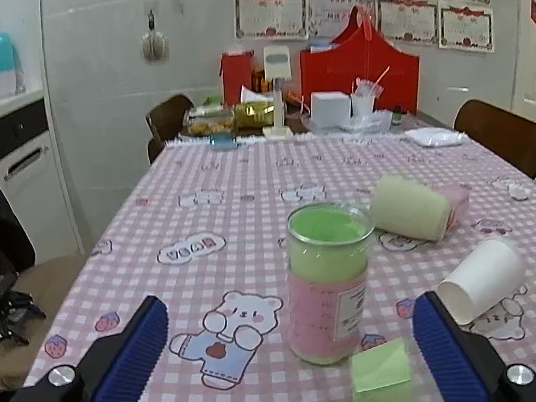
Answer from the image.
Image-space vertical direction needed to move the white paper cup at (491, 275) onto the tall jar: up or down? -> down
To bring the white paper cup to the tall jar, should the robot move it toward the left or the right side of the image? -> left
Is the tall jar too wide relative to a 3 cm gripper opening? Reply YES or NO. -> YES
